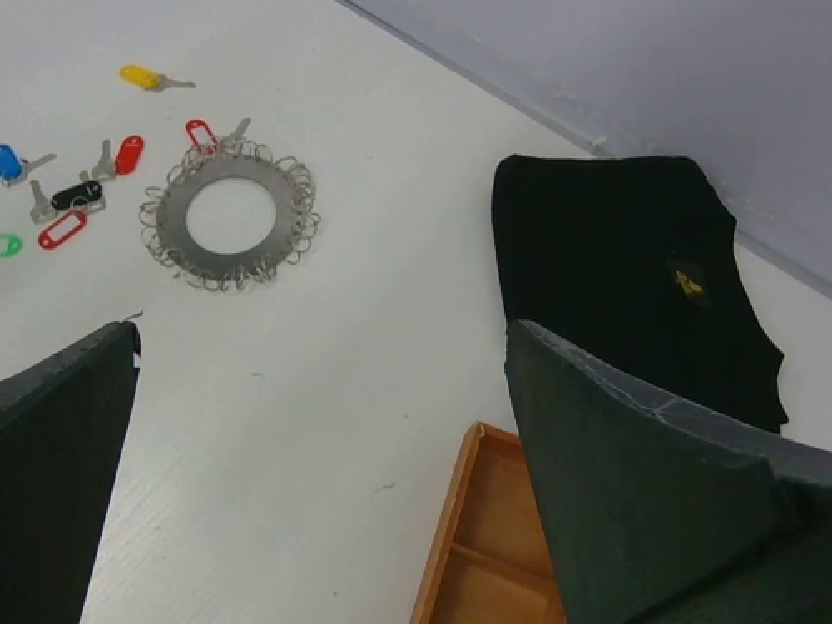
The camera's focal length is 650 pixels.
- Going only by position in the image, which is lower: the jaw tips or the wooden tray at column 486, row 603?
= the wooden tray at column 486, row 603
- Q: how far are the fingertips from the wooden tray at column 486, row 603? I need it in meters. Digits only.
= 0.393
